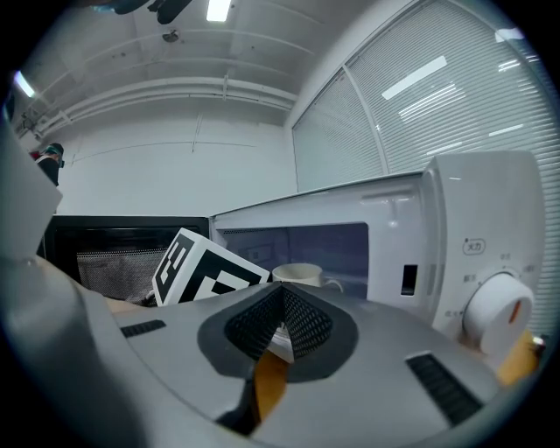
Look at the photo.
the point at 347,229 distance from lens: 34.3 centimeters
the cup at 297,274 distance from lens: 23.7 centimeters
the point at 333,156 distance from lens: 110.6 centimeters
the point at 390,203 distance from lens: 8.2 centimeters
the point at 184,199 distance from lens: 146.9 centimeters
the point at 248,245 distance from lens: 38.5 centimeters
